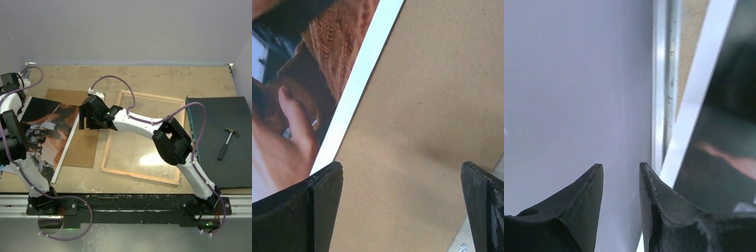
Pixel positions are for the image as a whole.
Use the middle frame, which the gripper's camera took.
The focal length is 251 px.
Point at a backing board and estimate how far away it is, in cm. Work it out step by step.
Location: (432, 102)
Edge pixels: (368, 86), (498, 160)
Size in pixels = √((498 - 368)² + (160 - 86)²) = 150 px
Actual size ≈ 10.6 cm
Depth = focal length · actual size / size in pixels = 251 · 10.6 / 150 = 17.7 cm
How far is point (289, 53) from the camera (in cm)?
21.0
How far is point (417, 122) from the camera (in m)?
0.178
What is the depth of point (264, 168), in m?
0.259
